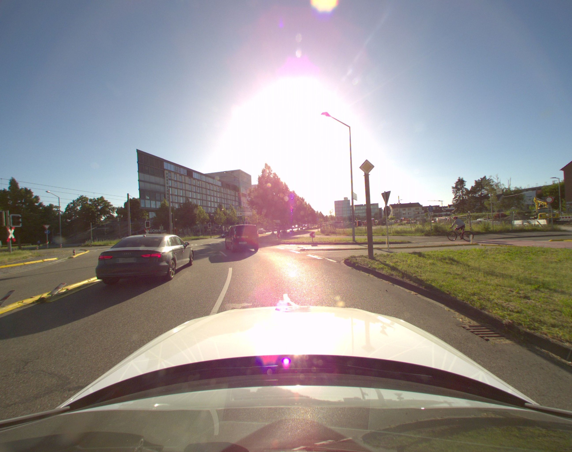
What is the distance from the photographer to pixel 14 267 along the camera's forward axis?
32.6 feet

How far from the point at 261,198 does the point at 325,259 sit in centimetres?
3305

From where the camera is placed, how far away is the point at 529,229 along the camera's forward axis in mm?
18330

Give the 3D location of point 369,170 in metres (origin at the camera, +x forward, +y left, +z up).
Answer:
(8.32, -3.09, 2.08)

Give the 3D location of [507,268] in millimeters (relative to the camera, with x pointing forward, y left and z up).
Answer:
(5671, -5775, -1143)

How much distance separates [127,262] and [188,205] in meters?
72.2

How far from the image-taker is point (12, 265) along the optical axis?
10119 millimetres

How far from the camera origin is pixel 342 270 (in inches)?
287

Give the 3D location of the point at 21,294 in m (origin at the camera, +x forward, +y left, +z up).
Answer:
(5.50, 6.91, -1.77)

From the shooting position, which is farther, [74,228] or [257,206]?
[74,228]

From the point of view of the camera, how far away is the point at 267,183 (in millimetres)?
42831

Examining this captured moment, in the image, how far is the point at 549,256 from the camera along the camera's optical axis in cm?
703

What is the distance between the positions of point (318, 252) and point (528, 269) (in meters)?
8.05

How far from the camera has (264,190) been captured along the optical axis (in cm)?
4246

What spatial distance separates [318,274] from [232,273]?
2877mm

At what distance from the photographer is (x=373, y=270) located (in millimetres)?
6588

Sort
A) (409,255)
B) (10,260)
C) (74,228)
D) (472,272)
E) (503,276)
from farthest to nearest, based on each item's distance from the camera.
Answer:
(74,228), (10,260), (409,255), (472,272), (503,276)

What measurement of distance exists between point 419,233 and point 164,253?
876 inches

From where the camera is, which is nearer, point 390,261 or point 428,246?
point 390,261

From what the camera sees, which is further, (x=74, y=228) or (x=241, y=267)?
(x=74, y=228)

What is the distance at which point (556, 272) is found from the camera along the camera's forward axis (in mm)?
5070

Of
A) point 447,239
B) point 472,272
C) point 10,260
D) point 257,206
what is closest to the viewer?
point 472,272

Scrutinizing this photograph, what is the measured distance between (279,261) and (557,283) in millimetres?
7681
